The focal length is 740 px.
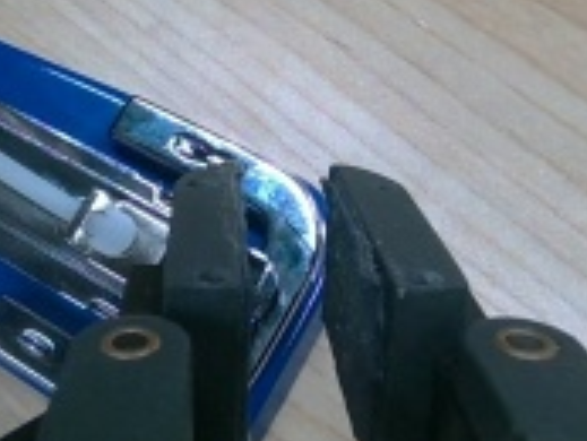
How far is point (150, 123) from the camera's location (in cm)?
12.7

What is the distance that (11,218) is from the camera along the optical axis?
0.378ft

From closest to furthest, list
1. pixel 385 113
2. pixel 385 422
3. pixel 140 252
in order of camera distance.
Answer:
pixel 385 422, pixel 140 252, pixel 385 113

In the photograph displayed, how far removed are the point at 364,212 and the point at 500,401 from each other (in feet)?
0.102

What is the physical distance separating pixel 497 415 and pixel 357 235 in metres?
0.029

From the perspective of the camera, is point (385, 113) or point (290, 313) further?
point (385, 113)

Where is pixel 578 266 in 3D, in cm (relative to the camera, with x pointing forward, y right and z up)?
(14.0, 5.2, -0.8)

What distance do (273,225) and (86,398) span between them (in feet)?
0.199

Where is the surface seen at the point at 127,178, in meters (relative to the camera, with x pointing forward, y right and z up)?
(0.118, -0.027, 0.007)

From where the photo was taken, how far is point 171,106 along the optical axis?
15.5 cm

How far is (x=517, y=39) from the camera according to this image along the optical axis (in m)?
0.156

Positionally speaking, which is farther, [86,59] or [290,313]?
[86,59]

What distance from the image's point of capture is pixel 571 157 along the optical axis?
147mm

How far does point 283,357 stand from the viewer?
0.375 ft

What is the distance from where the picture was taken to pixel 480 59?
15.5 cm

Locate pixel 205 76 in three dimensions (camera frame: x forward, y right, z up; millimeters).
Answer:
(157, -19, 31)

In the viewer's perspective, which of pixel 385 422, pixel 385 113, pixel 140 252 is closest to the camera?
pixel 385 422

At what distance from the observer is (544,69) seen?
6.03 inches

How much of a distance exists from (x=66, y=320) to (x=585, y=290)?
0.092m

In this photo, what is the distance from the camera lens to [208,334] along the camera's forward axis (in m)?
0.074

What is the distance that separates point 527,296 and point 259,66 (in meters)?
0.071

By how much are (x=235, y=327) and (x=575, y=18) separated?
0.116 meters
